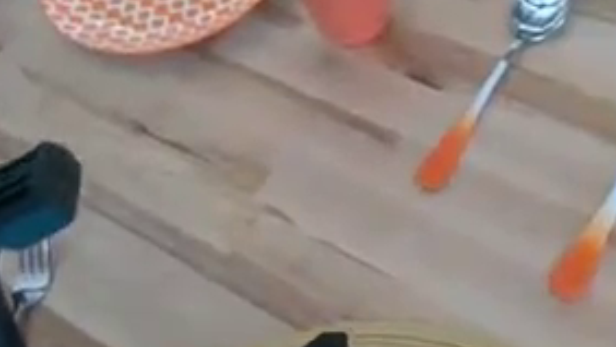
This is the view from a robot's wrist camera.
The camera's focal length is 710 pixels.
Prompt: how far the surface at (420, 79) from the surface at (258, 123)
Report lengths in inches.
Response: 4.7 in.

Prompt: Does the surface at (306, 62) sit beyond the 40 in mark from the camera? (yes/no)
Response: No.

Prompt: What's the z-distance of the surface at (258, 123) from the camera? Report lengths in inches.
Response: 21.0 in.

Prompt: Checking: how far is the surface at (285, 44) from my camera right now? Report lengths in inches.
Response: 22.3 in.

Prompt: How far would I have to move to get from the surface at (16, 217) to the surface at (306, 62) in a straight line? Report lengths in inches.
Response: 11.1 in.

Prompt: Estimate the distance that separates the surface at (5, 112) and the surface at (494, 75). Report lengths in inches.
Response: 14.7 in.

